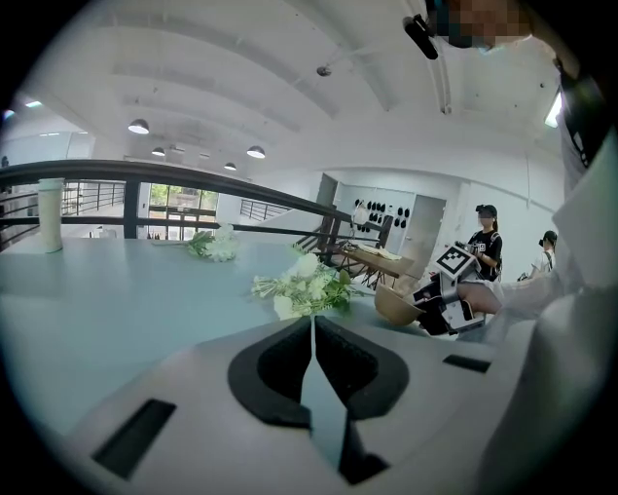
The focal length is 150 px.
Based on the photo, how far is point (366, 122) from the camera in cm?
260.4

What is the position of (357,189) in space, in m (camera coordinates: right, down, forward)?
(1.669, -1.993, 4.710)

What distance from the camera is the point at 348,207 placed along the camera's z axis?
4.935 metres

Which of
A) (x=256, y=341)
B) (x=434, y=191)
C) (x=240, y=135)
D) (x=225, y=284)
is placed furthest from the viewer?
(x=240, y=135)

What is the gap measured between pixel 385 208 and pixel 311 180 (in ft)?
7.959

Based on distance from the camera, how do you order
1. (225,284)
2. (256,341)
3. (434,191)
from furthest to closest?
(434,191), (225,284), (256,341)

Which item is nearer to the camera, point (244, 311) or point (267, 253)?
point (244, 311)

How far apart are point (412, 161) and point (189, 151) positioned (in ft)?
21.921

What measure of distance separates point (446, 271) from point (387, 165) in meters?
3.022

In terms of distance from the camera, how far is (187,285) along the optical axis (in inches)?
9.38

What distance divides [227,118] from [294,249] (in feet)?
16.535

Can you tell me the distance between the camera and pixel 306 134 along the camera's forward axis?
3765mm

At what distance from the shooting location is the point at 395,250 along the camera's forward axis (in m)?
4.008

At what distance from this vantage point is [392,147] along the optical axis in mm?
2320

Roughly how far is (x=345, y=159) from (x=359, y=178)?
138.8 cm

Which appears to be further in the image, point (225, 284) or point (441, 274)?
point (225, 284)

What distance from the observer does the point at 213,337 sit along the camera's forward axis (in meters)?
0.159

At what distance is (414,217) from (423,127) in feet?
8.057

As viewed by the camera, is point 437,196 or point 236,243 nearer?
point 236,243

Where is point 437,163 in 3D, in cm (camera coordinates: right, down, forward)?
(217.7, -142.9, 180.1)

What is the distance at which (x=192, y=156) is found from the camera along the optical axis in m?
4.048

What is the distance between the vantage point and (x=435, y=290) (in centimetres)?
22.2

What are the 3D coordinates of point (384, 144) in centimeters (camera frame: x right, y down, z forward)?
(153.5, -208.5, 241.7)
